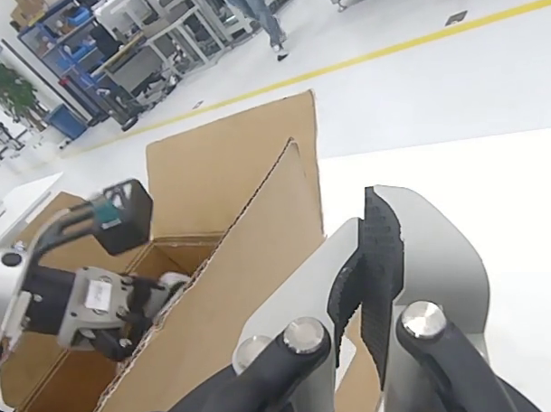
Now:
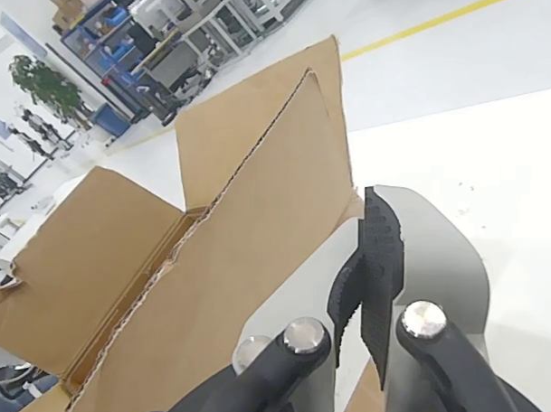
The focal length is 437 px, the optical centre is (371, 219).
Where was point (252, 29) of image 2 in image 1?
[220, 38]
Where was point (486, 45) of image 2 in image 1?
[451, 73]
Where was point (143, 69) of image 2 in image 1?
[104, 71]
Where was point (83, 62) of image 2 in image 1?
[40, 61]
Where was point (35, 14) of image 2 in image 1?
out of view
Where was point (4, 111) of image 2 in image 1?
out of view
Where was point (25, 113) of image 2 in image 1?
out of view
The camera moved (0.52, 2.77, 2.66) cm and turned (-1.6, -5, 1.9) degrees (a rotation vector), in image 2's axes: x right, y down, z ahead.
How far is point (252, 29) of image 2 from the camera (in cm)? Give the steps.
Same point in image 1: (220, 38)
Lens distortion: small
Without the rotation = (220, 38) rotated by (1.6, 5, -1.9) degrees = (254, 33)
Parallax in y = 33 - 29 = 4 px, too small to triangulate
Depth ≈ 449.4 cm
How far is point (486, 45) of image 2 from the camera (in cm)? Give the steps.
Same point in image 1: (451, 73)
Lens distortion: small
Without the rotation = (451, 73) rotated by (1.6, 5, -1.9) degrees = (487, 53)
Parallax in y = 53 - 45 = 8 px, too small to triangulate
Depth ≈ 194.2 cm
